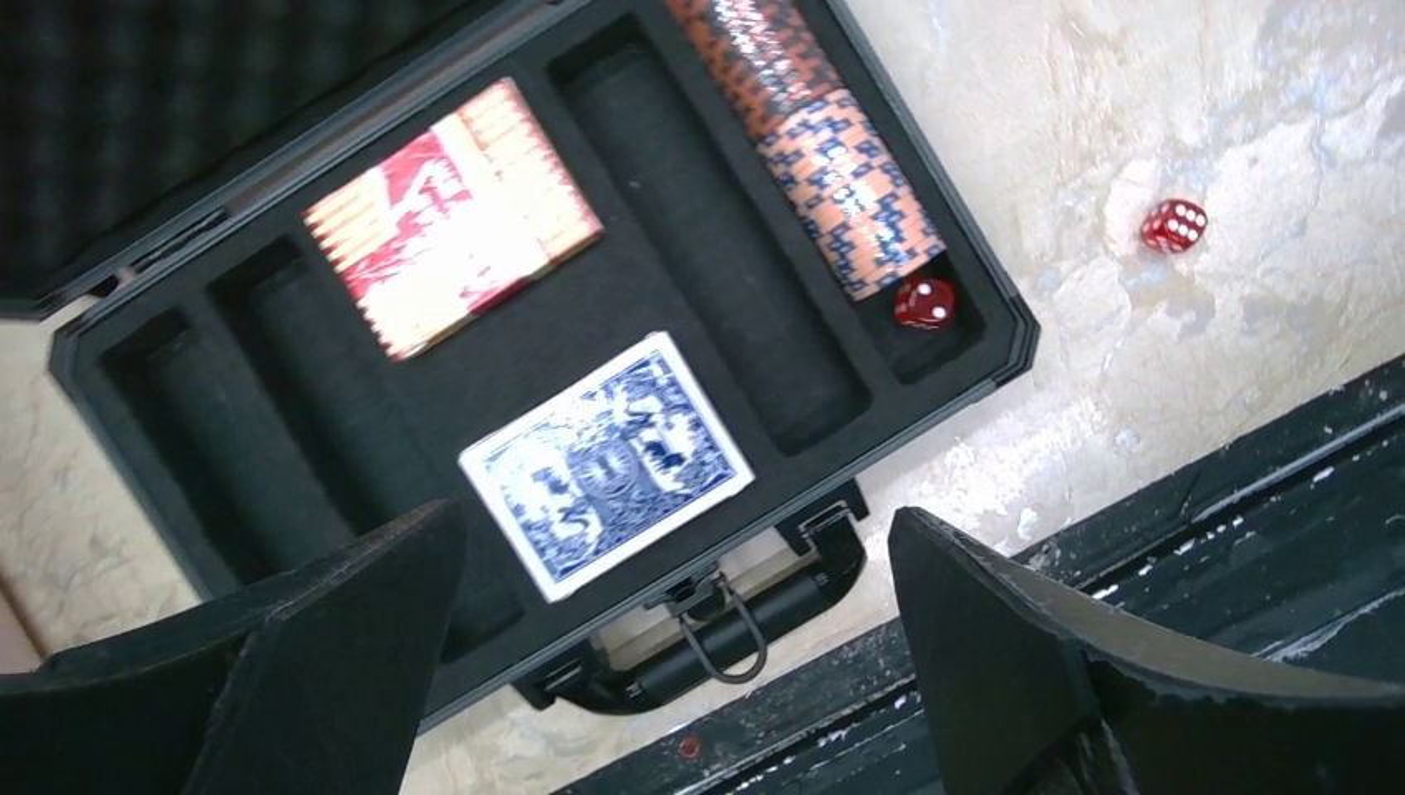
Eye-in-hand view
For this image, determine the depth of the red die at <1173, 227>. Round it. Spell it out.
Answer:
thirty centimetres
I need the width of the red die at <1173, 227>. Round it. Spell it out.
Answer:
two centimetres
Guess how far the case at <207, 111> is from the lens. Round it. Spell it out.
Answer:
twenty-six centimetres
